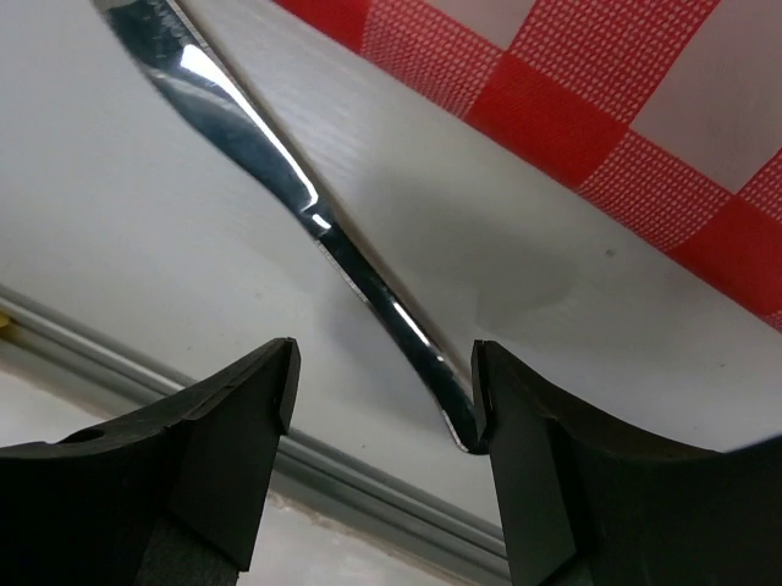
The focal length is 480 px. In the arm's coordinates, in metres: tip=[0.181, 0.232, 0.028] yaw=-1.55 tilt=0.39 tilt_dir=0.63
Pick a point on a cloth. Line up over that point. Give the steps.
Cloth: pixel (644, 103)
Going straight down, the gripper lands at: (394, 324)
Gap right in the picture: about 0.057 m
Gap up in the picture: about 0.076 m
Picture right, in the arm's axes = (cos(yaw), sin(yaw)) = (cos(-1.55), sin(-1.55)) = (0.021, -1.000)
Picture up, in the arm's axes = (-sin(yaw), cos(yaw)) = (1.000, 0.021)
Move = gap right * picture right + gap up * picture up = 0.057 * (0.021, -1.000) + 0.076 * (1.000, 0.021) = (0.077, -0.055) m
Goal = tip + move = (0.181, 0.232) + (0.077, -0.055) = (0.258, 0.177) m
Distance to move = sqrt(0.077^2 + (-0.055)^2) = 0.095 m
Lined up before the move (within 0.02 m)? 0.095 >= 0.02, so no
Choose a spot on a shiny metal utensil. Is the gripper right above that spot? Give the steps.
Shiny metal utensil: pixel (159, 36)
Going straight down, the gripper lands at: (394, 324)
Gap right in the picture: about -0.063 m
Gap up in the picture: about 0.085 m
Picture right, in the arm's axes = (cos(yaw), sin(yaw)) = (cos(-1.55), sin(-1.55)) = (0.021, -1.000)
Picture up, in the arm's axes = (-sin(yaw), cos(yaw)) = (1.000, 0.021)
Move = gap right * picture right + gap up * picture up = -0.063 * (0.021, -1.000) + 0.085 * (1.000, 0.021) = (0.084, 0.065) m
Goal = tip + move = (0.181, 0.232) + (0.084, 0.065) = (0.265, 0.297) m
Distance to move = sqrt(0.084^2 + 0.065^2) = 0.106 m
Lined up (within 0.02 m)? 0.106 >= 0.02, so no
